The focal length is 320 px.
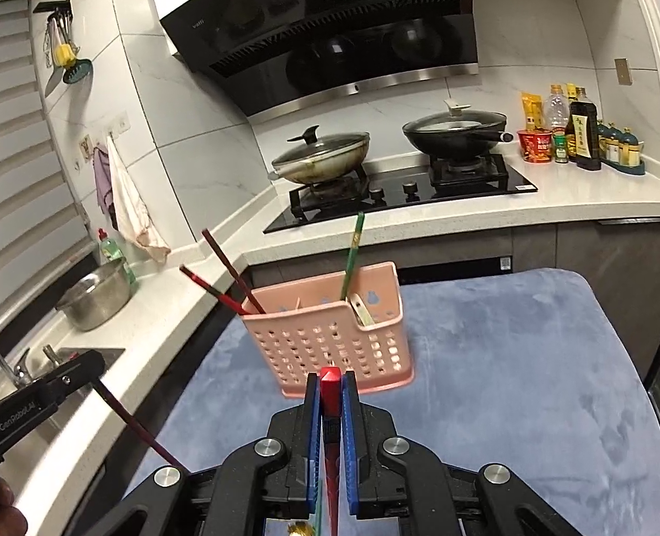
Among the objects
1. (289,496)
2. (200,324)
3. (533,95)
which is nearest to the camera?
(289,496)

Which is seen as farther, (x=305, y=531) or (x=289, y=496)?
(x=305, y=531)

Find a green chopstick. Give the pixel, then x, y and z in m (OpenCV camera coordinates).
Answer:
(352, 261), at (0.025, -0.008, 0.369)

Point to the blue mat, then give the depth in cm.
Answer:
[512,397], 31.4 cm

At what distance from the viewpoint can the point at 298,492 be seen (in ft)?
0.194

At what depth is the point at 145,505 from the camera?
45mm

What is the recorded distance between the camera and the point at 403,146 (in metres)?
1.166

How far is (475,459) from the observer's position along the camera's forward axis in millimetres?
266

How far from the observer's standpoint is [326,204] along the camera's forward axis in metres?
0.968

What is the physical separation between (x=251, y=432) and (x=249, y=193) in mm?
961

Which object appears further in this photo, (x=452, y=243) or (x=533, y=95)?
(x=533, y=95)

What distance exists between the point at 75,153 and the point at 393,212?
1052 millimetres

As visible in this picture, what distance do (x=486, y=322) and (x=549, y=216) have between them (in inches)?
14.51

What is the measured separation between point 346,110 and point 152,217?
0.789 meters

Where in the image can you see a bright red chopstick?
(330, 475)

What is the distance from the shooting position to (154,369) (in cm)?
51.2

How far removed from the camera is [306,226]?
87.4cm

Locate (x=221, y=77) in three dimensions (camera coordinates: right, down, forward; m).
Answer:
(-0.382, -0.691, 0.977)

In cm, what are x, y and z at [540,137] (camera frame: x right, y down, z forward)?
(68.5, -45.3, 84.7)

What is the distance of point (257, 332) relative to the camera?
374mm
